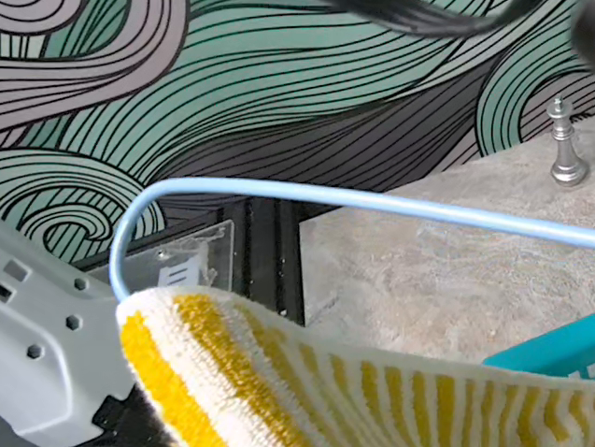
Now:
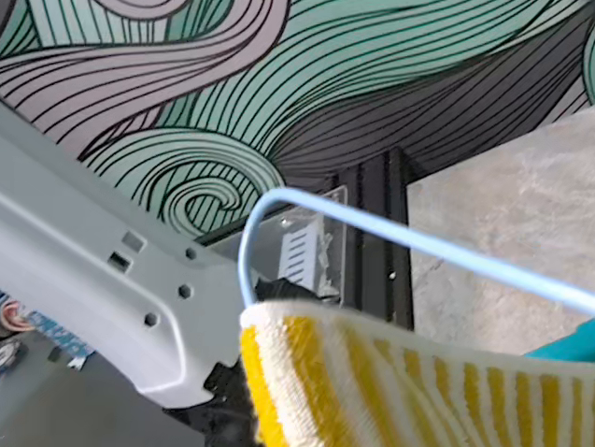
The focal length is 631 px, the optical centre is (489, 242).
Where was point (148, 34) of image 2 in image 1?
[20, 48]
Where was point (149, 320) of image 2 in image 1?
[33, 352]
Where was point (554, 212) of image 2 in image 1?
[448, 254]
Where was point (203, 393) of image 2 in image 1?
[91, 429]
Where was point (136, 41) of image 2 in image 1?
[6, 55]
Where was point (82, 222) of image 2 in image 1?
out of view
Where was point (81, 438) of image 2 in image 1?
out of view
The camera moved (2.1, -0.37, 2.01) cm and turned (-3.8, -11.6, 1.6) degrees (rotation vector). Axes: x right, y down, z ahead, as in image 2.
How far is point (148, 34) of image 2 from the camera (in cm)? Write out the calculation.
In image 1: (20, 48)
Lens distortion: small, but non-square pixels can throw off triangulation
Depth ≈ 52.7 cm
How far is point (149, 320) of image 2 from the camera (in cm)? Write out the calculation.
In image 1: (33, 352)
Lens distortion: small, but non-square pixels can throw off triangulation
Depth ≈ 28.8 cm
